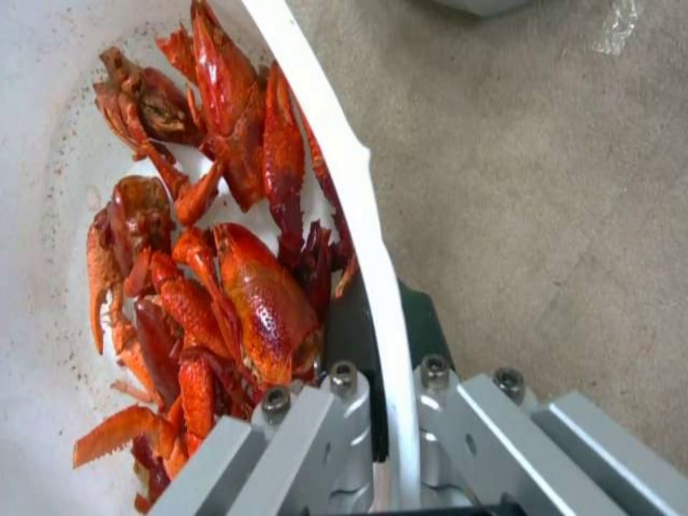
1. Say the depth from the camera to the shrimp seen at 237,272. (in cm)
14.2cm
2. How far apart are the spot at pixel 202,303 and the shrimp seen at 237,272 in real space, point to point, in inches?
1.0in
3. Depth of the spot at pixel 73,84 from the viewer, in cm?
16.6cm
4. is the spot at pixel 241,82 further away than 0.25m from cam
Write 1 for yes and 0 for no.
0
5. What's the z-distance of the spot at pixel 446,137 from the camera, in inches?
28.8in
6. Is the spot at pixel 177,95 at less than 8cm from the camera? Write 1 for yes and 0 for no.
0
